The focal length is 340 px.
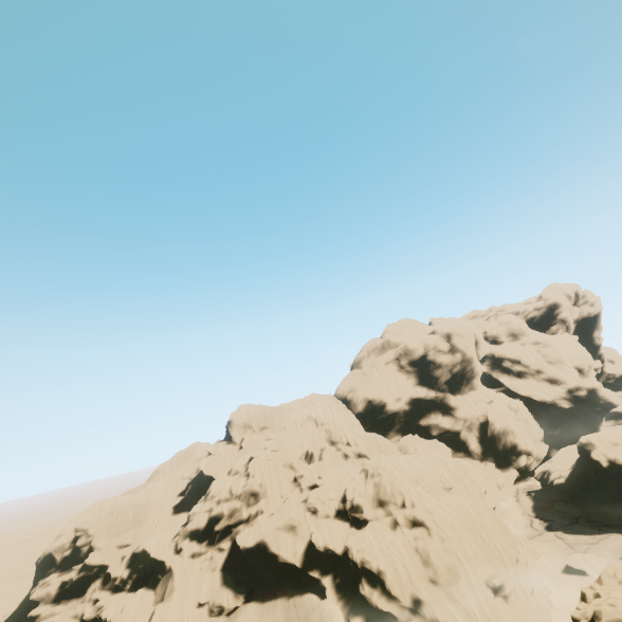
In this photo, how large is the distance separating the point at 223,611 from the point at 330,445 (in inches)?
1128

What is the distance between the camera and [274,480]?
5185cm

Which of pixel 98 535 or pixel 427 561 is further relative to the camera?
pixel 98 535

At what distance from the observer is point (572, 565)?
3818 cm

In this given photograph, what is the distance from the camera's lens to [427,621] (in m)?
27.6

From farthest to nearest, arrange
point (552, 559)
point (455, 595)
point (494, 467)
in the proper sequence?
1. point (494, 467)
2. point (552, 559)
3. point (455, 595)

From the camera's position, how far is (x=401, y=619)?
94.2ft

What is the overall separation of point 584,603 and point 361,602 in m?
22.9

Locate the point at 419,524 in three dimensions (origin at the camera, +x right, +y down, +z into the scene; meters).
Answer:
(11.41, 23.13, 34.86)

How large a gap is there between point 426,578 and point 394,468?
1351 cm

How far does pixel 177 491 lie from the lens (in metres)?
62.9

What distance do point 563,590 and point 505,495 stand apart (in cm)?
3192

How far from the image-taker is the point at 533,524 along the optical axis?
52408 millimetres

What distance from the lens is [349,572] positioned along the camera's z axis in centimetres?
3520

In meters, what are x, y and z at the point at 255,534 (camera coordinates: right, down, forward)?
(-7.57, 31.19, 44.69)

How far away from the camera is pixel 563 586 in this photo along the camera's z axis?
118ft

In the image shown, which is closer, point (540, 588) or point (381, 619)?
point (381, 619)

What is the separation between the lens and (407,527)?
116ft

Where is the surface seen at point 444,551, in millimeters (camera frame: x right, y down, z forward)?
(12618, 23312, 31120)

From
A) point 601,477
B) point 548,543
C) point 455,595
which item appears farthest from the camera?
point 601,477

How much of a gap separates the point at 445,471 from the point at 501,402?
35.9 meters

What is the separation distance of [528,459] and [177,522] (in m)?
73.2

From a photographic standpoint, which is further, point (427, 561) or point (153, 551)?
point (153, 551)
